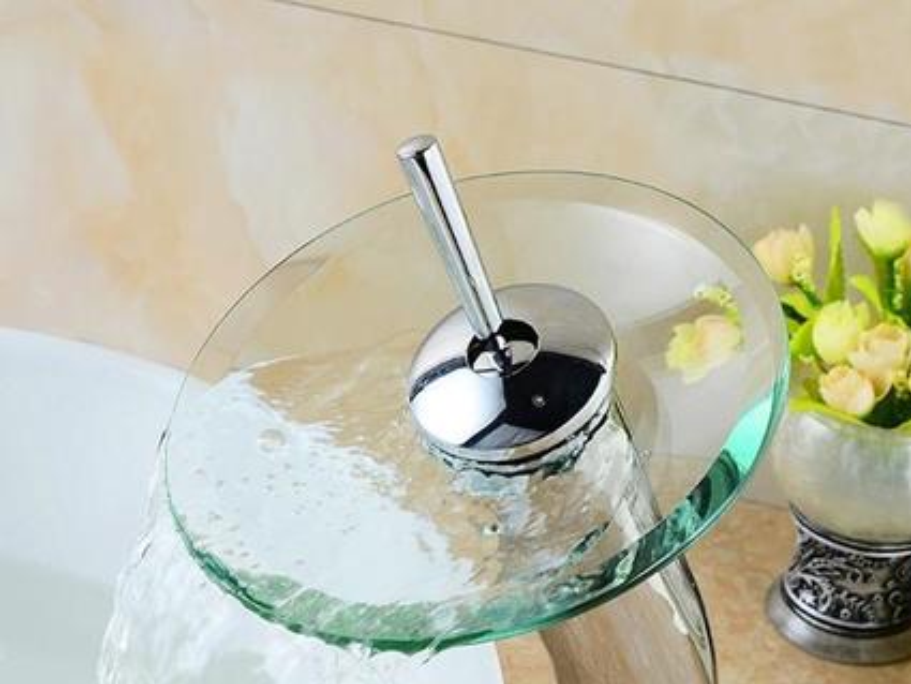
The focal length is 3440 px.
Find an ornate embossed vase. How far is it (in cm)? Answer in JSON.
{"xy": [869, 530], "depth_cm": 110.3}
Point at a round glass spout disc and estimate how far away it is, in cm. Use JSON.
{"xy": [427, 515], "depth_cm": 93.6}
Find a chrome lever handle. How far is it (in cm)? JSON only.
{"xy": [451, 230], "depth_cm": 89.9}
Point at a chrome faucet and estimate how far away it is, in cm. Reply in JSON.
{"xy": [603, 650], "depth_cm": 98.0}
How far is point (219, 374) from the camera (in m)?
1.00
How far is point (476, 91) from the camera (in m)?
1.16
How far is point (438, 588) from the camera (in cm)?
91.0
